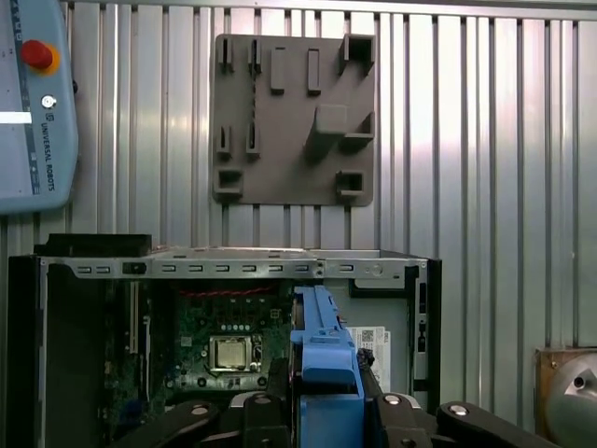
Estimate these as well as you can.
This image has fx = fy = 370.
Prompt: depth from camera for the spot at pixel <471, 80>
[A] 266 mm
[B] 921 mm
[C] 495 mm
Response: C

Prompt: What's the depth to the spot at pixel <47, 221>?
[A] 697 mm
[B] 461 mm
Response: B

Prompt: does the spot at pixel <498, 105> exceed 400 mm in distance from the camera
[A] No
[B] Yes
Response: B

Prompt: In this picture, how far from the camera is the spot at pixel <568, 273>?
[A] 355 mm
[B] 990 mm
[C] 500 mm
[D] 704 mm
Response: C

